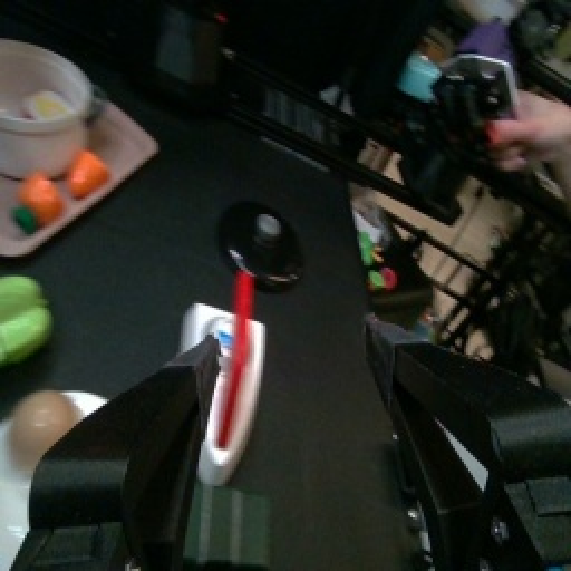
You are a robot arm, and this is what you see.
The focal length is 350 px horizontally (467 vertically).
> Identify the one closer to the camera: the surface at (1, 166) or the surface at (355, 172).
the surface at (1, 166)
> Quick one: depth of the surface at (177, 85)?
520 millimetres
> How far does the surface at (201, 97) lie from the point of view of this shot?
529 millimetres
